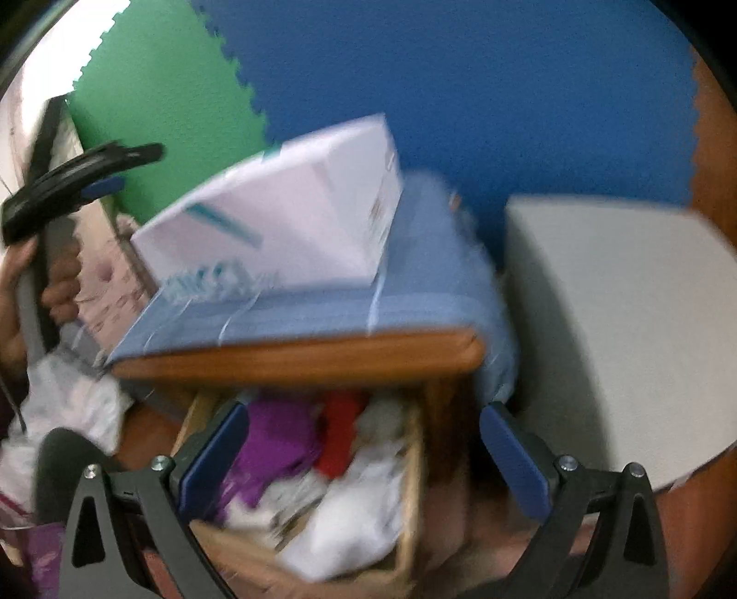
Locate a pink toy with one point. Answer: no pink toy in view
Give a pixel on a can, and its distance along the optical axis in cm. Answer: not found
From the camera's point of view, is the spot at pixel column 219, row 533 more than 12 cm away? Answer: yes
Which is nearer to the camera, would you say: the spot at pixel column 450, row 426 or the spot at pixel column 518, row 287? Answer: spot at pixel column 450, row 426
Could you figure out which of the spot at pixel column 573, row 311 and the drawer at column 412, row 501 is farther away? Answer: drawer at column 412, row 501
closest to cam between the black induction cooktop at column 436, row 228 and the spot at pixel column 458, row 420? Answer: no black induction cooktop in view
